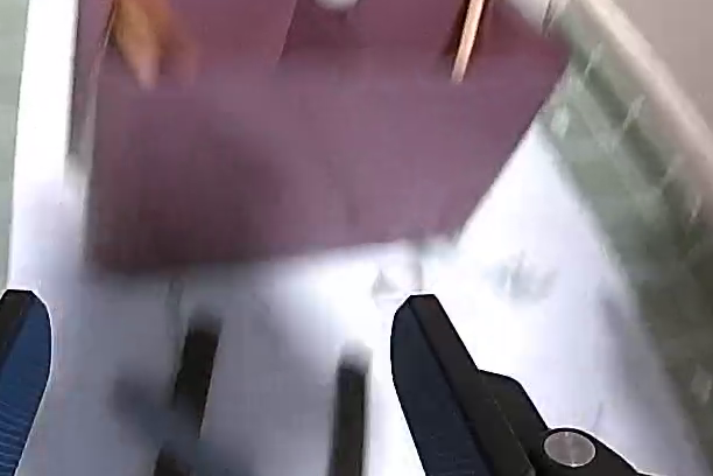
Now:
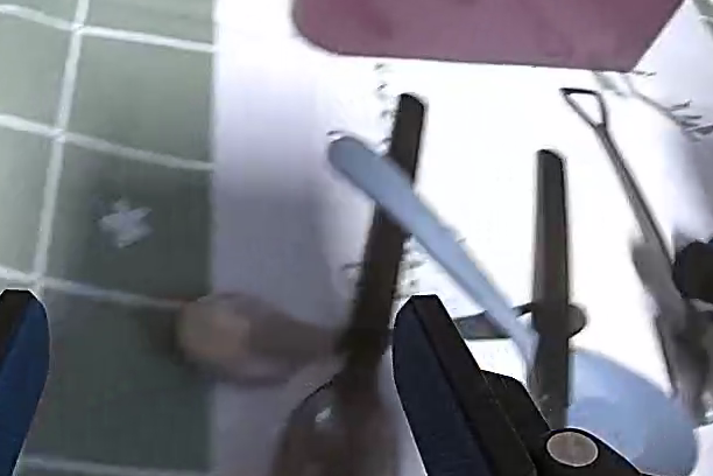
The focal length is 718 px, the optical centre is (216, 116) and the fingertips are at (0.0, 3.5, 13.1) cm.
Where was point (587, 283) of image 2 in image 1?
out of view
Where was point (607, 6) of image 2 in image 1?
[427, 179]
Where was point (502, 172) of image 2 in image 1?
[300, 384]
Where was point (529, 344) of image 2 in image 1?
out of view
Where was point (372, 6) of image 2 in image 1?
[159, 233]
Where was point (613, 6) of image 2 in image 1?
[433, 178]
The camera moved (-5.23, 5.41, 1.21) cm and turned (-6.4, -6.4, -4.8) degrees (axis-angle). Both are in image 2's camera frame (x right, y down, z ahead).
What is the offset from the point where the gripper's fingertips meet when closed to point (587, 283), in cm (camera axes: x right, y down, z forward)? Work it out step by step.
Match in image 1: out of view, so can't triangulate
Estimated depth ≈ 22.3 cm
Right of the camera ≈ 13.0 cm
Down from the camera ≈ 5.8 cm
Offset = (right, down, depth) - fingertips = (13.0, 5.8, 22.3) - (0.0, 3.5, 13.1) = (13.0, 2.3, 9.2) cm
Would closing now pinch that exact spot? no
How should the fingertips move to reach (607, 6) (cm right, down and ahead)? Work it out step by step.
Match in image 1: (427, 179)
Lens distortion: too large to triangulate
Estimated depth ≈ 26.3 cm
Right of the camera ≈ 16.2 cm
Down from the camera ≈ -4.6 cm
Offset = (right, down, depth) - fingertips = (16.2, -4.6, 26.3) - (0.0, 3.5, 13.1) = (16.2, -8.1, 13.2) cm
Would closing now pinch that exact spot? no
